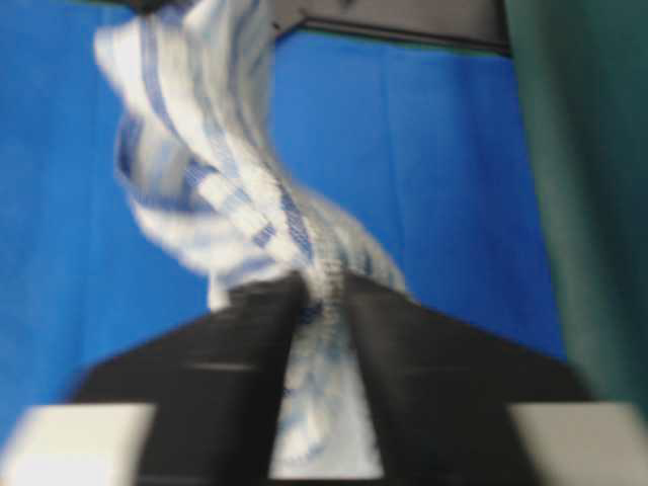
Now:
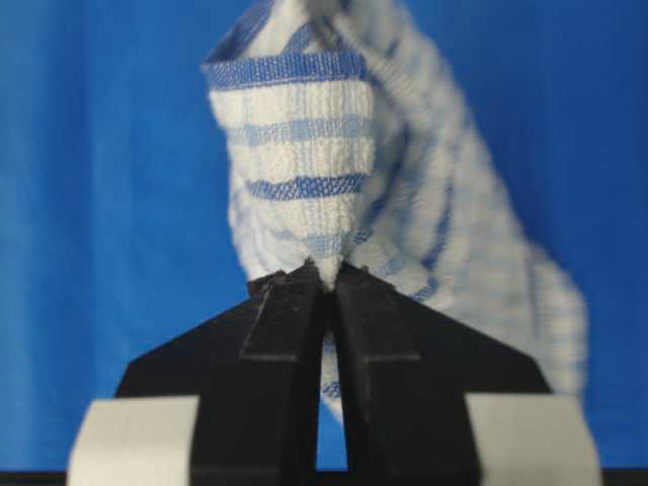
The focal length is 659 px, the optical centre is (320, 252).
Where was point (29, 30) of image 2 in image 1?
[56, 291]
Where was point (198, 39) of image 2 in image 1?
[154, 296]
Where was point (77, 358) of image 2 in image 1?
out of view
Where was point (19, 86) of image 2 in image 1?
[47, 323]
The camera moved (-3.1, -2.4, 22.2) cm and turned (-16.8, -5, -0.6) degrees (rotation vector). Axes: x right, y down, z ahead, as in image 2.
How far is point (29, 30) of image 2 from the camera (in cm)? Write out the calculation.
In image 1: (56, 291)
Lens distortion: small
Without the rotation = (56, 291) rotated by (16.8, 5, 0.6) degrees = (116, 94)
Shift in x = 116 − 29 = 87 px
Pixels from centre = 116 − 320 = -204 px
Depth = (focal length × move right − pixels from centre × move ahead) / shift = (659 × (-3.1) − (-204) × 22.2) / 87 = (-2042.9 − (-4528.8)) / 87 = 2485.9 / 87 = 28.6 cm
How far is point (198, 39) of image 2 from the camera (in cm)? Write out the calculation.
In image 1: (154, 296)
Lens distortion: small
Without the rotation = (154, 296) rotated by (16.8, 5, 0.6) degrees = (212, 99)
Shift in y = 99 − 39 = 60 px
Pixels from centre = 99 − 252 = -153 px
Depth = (focal length × move down − pixels from centre × move ahead) / shift = (659 × (-2.4) − (-153) × 22.2) / 60 = (-1581.6 − (-3396.6)) / 60 = 1815 / 60 = 30.2 cm
